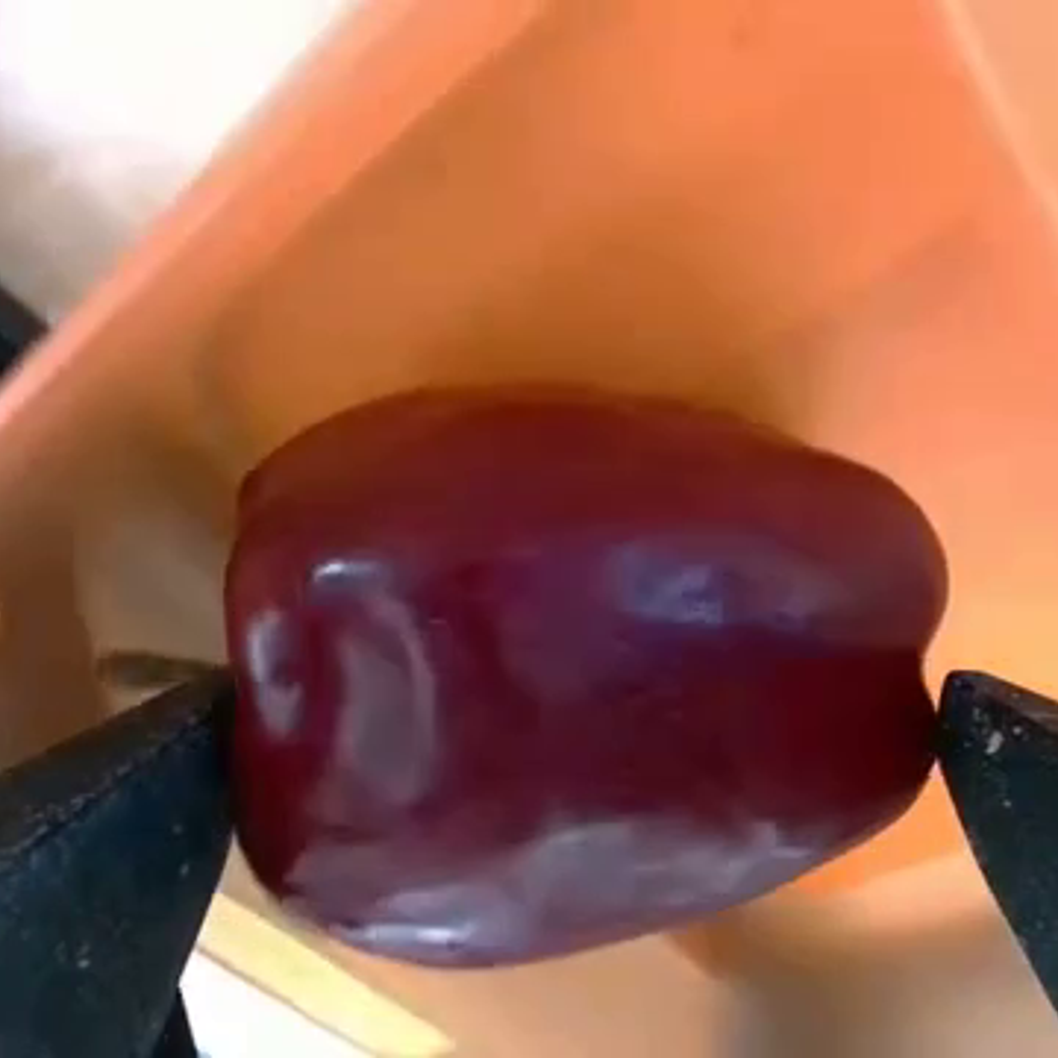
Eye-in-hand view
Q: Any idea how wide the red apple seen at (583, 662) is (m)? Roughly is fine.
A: Approx. 0.07 m
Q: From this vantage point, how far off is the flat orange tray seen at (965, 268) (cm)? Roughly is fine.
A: Approx. 13 cm
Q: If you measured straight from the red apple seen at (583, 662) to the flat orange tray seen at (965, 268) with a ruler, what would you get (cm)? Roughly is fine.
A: Approx. 8 cm
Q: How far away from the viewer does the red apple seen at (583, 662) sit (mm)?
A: Approx. 93 mm
